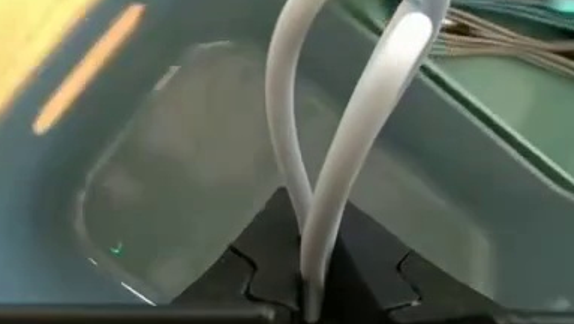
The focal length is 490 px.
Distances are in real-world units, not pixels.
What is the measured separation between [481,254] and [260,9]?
209 millimetres

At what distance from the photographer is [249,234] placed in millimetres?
80

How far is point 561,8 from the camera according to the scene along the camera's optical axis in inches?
12.82

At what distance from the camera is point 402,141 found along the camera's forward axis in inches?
11.84

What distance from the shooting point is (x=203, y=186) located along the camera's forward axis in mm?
281

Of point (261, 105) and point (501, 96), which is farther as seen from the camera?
point (501, 96)

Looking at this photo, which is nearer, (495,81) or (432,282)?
(432,282)

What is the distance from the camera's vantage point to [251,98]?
0.291m

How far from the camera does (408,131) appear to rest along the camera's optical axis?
0.946 ft

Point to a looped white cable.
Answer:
(351,89)

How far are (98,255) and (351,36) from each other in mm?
179

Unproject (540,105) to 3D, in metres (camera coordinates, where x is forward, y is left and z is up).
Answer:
(0.349, -0.178, 0.040)

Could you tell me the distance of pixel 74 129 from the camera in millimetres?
249

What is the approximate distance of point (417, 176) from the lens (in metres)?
0.318

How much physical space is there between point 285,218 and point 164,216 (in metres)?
0.199

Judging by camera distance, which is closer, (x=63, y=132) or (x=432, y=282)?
(x=432, y=282)

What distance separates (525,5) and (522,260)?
0.164 meters

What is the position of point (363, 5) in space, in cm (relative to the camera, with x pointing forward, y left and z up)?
(23.3, -3.7, 7.6)
